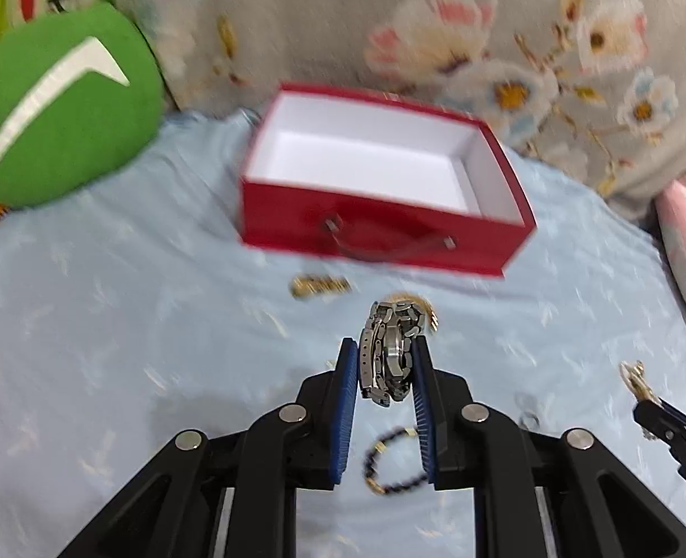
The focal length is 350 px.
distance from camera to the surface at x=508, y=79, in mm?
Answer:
It's 461 mm away.
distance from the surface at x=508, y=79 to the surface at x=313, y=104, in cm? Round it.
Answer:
Looks like 33 cm.
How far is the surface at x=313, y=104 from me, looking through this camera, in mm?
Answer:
Looks like 483 mm.
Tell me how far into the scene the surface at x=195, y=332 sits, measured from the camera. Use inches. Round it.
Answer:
Somewhere near 12 in.
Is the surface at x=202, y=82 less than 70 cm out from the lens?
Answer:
yes
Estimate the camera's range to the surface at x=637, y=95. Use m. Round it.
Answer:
Depth: 0.41 m.
